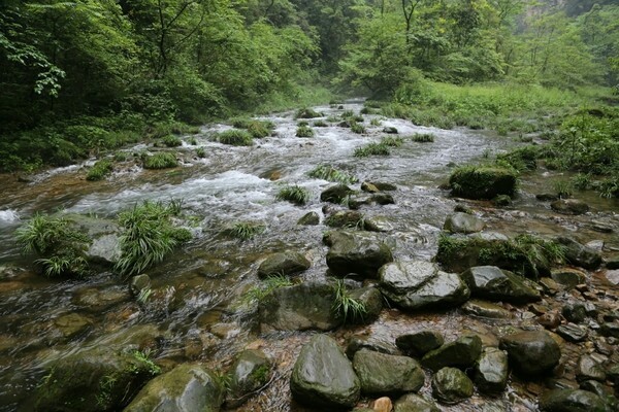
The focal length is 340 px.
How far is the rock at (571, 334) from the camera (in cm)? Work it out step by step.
Edge pixels: (555, 329), (587, 337)
True size ≈ 33.5 cm
Size in pixels = √((587 − 555)² + (337 − 329)²) = 33 px
Distance from the camera = focal length × true size ÷ size in pixels = 340 × 33.5 ÷ 33 = 345.2 cm
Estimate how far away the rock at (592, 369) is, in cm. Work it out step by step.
Edge pixels: (576, 375), (605, 375)
True size ≈ 25.2 cm
Size in pixels = 605 − 576 = 29 px
Distance from the camera = focal length × true size ÷ size in pixels = 340 × 25.2 ÷ 29 = 295.4 cm
